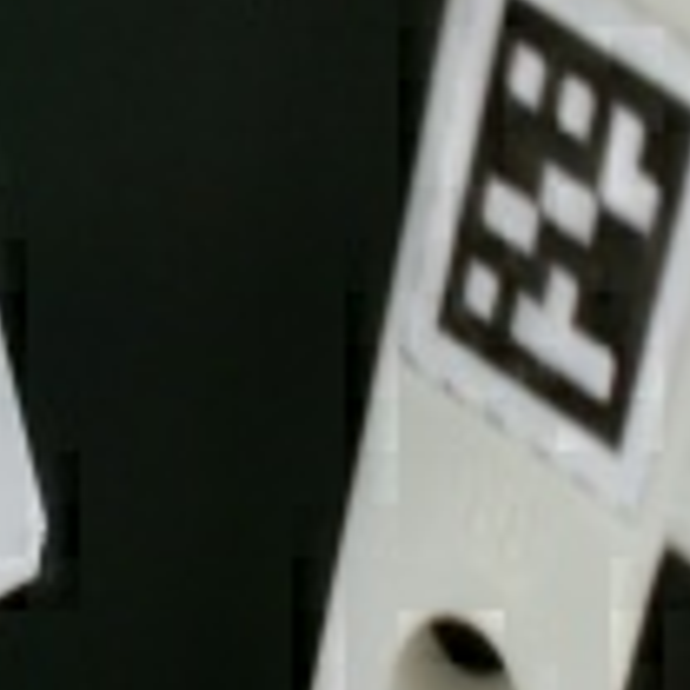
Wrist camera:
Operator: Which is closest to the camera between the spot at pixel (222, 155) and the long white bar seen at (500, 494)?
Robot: That would be the long white bar seen at (500, 494).
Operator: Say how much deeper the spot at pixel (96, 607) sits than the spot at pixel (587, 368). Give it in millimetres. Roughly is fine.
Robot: Around 48 mm deeper.
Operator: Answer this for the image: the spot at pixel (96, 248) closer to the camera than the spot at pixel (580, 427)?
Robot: no
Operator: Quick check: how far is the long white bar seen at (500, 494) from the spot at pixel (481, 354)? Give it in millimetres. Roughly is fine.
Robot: Best guess: 9 mm.
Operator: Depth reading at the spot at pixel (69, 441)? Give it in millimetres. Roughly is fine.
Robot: 152 mm from the camera.
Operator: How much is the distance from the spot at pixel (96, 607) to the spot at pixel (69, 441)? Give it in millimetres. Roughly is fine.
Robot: About 14 mm.
